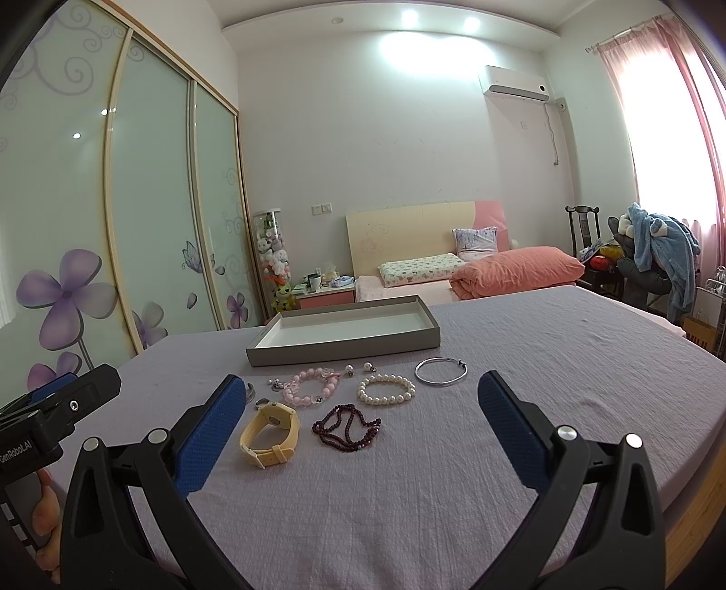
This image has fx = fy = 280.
Q: Quick check: how far is the cloth-covered table at column 567, row 363 from the grey tray at column 345, row 350, in cm?
A: My estimate is 33.1 centimeters.
Q: Next, the distance between the spot at column 489, row 144 and the chair at column 585, row 244. Report lengths in cm.
A: Close to 133.3 centimeters.
Q: The chair at column 585, row 244: how much farther than the grey tray at column 345, row 350, in cm?
A: The chair at column 585, row 244 is 156.8 centimeters farther back.
Q: How far away from the viewer does the cloth-covered table at column 567, row 363 sit, in cm?
A: Roughly 29.8 centimeters from the viewpoint.
Q: What is the depth separation between the yellow watch at column 270, row 433 and the spot at column 242, row 208, the farther of the two, in cm?
A: Something like 196.3 centimeters.
Q: What is the depth value of the spot at column 489, row 144, in cm?
A: It's about 222.2 centimeters away.
